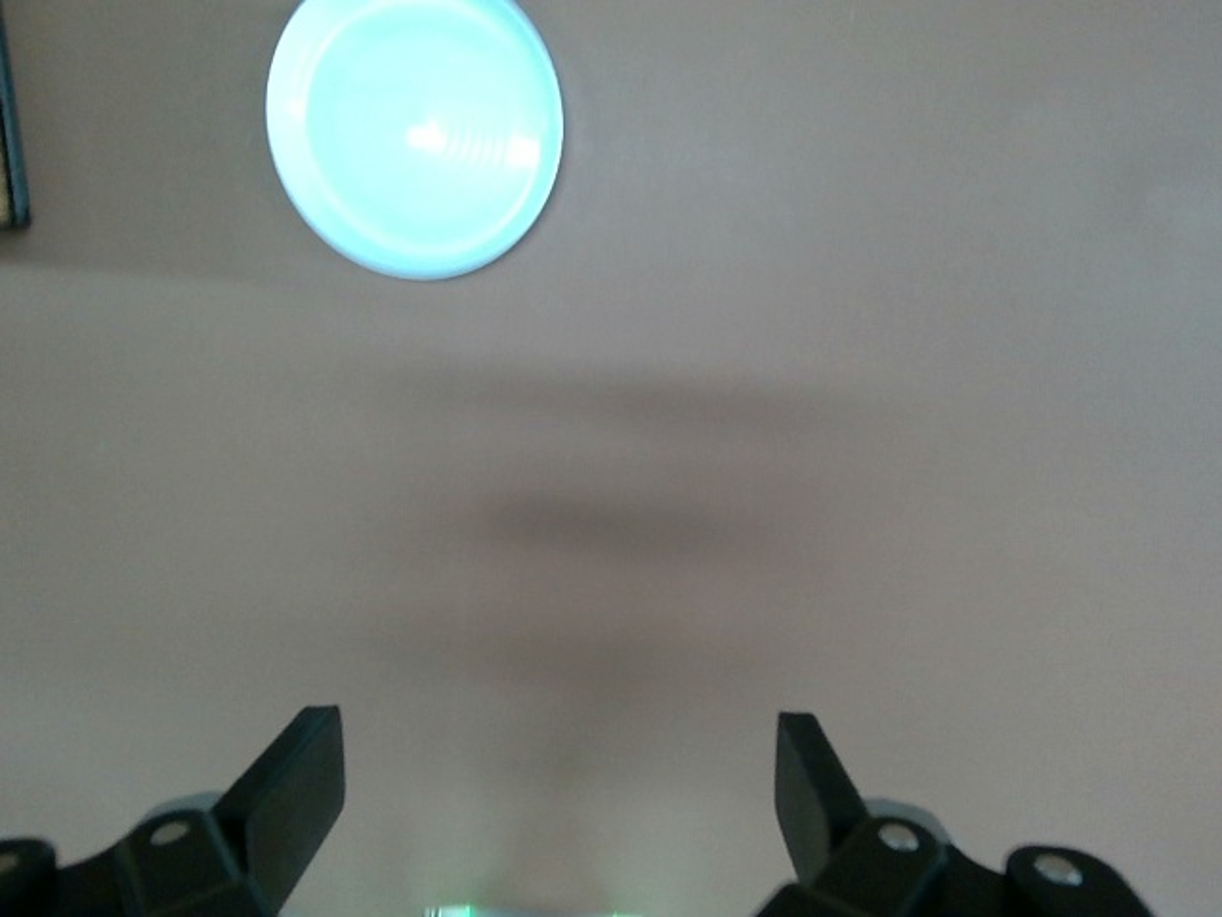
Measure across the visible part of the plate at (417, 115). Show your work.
Real size ~ 18.7 cm
Edge pixels: (270, 139), (562, 139)
Apparent size = 562 - 270 = 292 px
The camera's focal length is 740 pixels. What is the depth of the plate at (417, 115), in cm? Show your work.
Depth = focal length * real size / apparent size = 740 * 18.7 / 292 = 47.4 cm
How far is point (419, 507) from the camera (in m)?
0.549
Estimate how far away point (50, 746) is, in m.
0.599
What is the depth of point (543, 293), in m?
0.509
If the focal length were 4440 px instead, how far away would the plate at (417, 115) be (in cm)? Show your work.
Depth = focal length * real size / apparent size = 4440 * 18.7 / 292 = 284.3 cm
